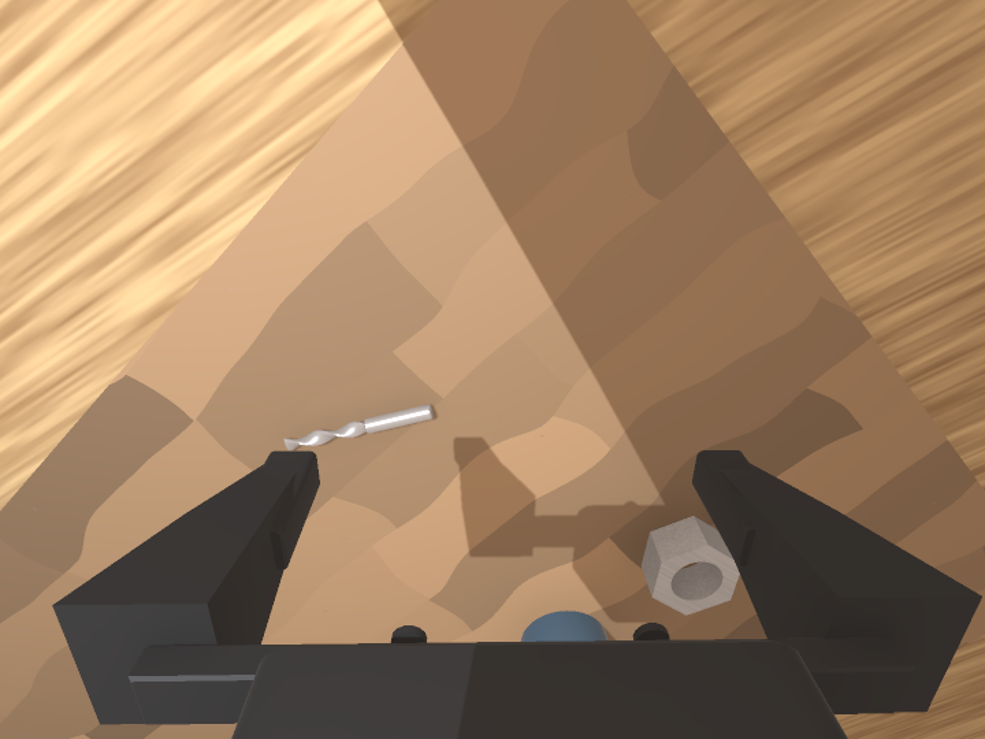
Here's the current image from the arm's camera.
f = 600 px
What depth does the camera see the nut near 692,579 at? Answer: The nut near 692,579 lies at roughly 297 mm from the camera.
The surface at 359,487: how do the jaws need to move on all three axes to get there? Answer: To touch the surface at 359,487, the robot must shift its gripper 62 mm left, 85 mm down and 110 mm forward.
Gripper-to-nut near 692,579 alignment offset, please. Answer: To center the nut near 692,579 on the tool axis, the gripper moves 98 mm right and 139 mm down.
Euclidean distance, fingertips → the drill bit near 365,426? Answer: The distance separating the drill bit near 365,426 from the fingertips is 127 mm.
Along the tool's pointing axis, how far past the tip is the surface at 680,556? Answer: Measured along the approach axis, the fingertips are short of the surface at 680,556 by 91 mm.
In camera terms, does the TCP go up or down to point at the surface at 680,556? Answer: For the jaws to point directly at the surface at 680,556, the camera frame direction is down.
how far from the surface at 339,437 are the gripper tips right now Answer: From the fingertips, the distance to the surface at 339,437 comes to 141 mm.
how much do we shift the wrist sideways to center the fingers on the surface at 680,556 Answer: Compared with the fingertips, the surface at 680,556 sits off to the side by 85 mm right.
